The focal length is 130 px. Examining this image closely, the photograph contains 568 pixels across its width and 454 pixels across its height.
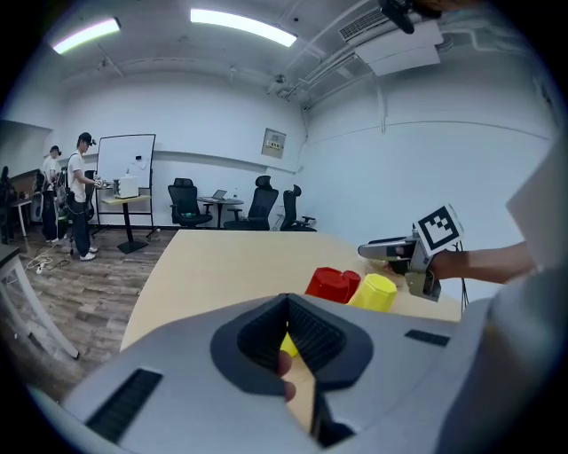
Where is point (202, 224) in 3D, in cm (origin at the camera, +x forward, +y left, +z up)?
(236.1, 157.7, 6.1)

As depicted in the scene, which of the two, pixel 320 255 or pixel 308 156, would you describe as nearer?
pixel 320 255

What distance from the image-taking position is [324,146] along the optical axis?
7.090 ft

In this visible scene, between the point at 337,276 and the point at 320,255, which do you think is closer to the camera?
the point at 337,276

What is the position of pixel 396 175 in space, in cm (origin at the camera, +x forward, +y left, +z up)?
(119.0, -126.4, 59.8)

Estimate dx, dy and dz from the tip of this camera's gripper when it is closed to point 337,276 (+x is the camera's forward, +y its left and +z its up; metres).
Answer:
(0.045, -0.059, -0.007)

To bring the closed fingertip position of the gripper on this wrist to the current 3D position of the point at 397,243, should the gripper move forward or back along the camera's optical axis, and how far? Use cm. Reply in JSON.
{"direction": "forward", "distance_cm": 8.5}

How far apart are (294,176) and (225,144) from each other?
156.2cm

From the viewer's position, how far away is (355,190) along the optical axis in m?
1.687

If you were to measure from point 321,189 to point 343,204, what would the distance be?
55.3 centimetres

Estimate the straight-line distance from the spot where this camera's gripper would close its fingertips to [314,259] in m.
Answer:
0.457

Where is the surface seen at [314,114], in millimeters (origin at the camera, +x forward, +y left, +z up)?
(2325, -653, 2432)

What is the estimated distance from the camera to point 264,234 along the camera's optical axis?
0.745 m

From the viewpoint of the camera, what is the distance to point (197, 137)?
5.979 ft

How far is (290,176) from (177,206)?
89.07 inches

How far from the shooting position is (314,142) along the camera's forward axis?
2.378 metres

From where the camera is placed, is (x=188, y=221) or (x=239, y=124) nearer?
(x=188, y=221)

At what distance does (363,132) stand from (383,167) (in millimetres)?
640

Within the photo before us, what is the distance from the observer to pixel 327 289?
0.138 metres

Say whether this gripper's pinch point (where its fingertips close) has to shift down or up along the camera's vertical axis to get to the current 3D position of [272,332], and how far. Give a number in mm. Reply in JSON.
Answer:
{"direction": "down", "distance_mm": 20}

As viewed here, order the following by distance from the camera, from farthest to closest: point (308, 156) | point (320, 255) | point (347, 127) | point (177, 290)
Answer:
point (308, 156) > point (347, 127) > point (320, 255) > point (177, 290)

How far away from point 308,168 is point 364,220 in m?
1.592

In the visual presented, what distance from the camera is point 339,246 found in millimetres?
765

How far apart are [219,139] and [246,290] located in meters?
2.651

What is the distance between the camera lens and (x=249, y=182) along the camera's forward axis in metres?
2.579

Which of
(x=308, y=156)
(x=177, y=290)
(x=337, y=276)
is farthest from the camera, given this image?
(x=308, y=156)

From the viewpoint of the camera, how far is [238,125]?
2.046 metres
